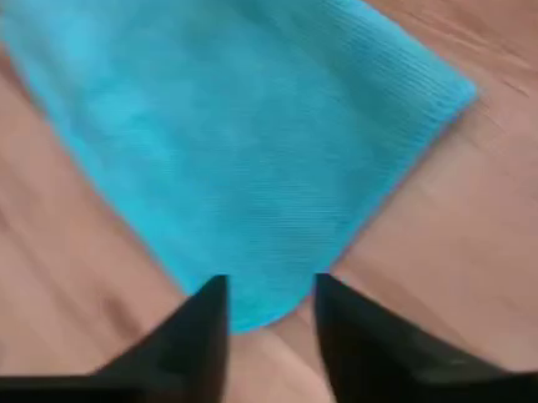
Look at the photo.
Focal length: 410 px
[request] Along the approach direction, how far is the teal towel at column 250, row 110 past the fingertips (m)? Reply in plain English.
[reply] 0.092 metres.
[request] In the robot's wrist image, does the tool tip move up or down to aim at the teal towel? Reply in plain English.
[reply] That's a move up.
